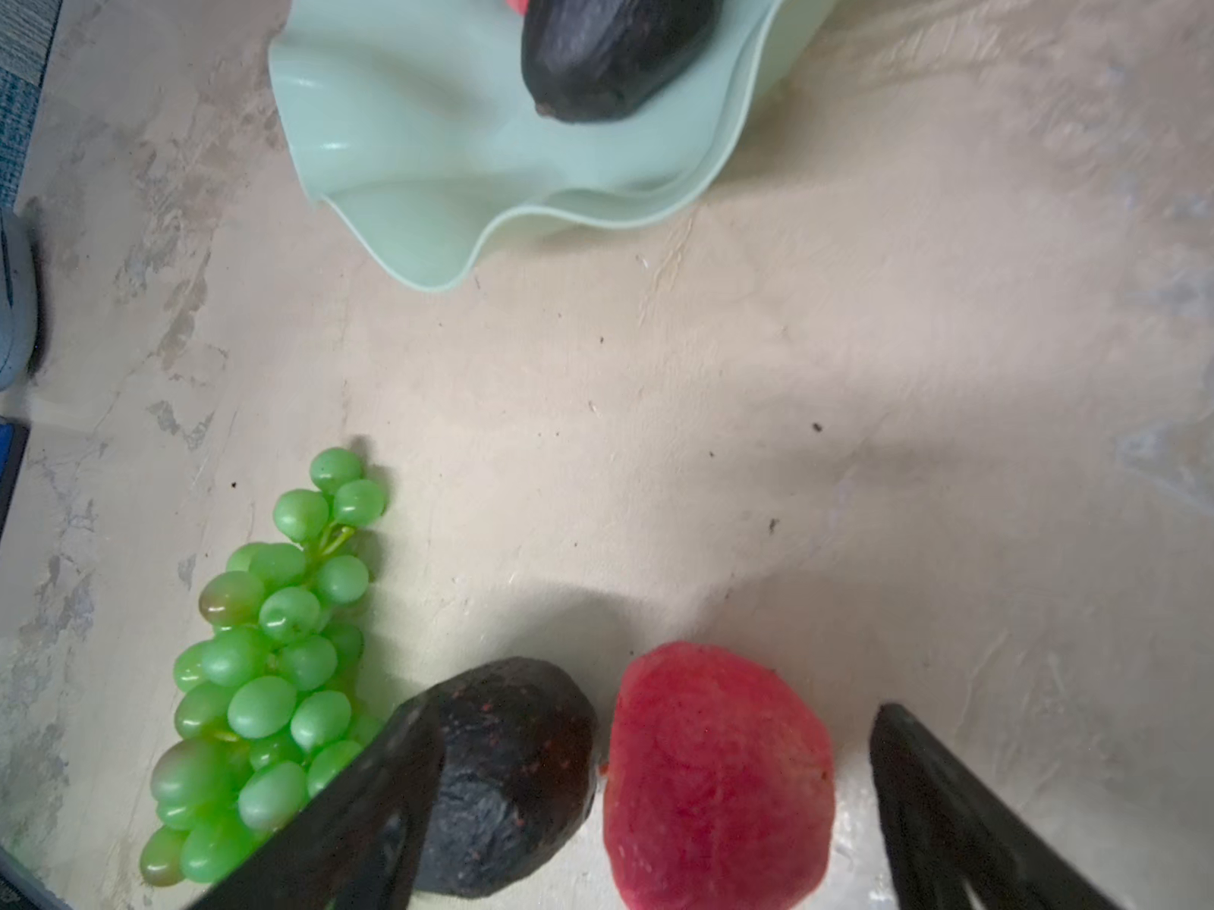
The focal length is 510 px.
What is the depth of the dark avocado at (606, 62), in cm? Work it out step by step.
Physical size ≈ 5.9 cm
Opposite edges: (520, 62), (694, 62)
Apparent size = 694 − 520 = 174 px
Depth = focal length × physical size ÷ apparent size = 510 × 5.9 ÷ 174 = 17.3 cm
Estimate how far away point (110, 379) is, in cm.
34.3
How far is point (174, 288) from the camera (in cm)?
32.5
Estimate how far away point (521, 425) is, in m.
0.20
